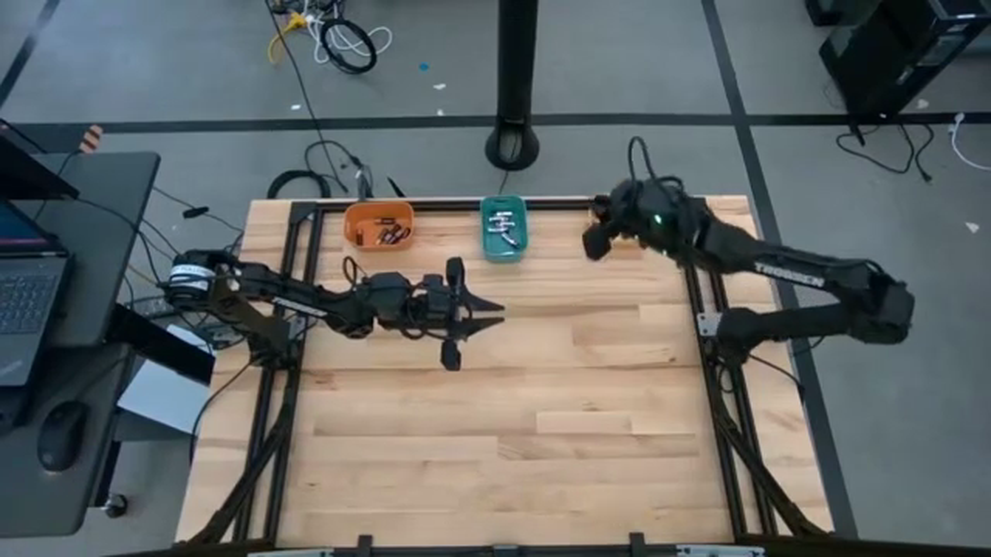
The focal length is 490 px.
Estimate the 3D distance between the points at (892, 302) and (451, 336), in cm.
64.8
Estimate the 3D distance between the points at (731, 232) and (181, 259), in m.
0.80
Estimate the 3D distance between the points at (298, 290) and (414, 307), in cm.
18.2
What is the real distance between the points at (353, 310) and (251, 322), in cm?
18.0
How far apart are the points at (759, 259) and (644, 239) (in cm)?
17.6
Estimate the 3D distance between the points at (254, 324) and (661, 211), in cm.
69.1
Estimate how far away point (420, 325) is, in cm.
82.4
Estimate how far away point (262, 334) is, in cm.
86.7
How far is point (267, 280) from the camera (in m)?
0.71
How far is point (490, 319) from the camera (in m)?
0.82
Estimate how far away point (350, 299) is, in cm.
81.6
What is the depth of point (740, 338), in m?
0.90
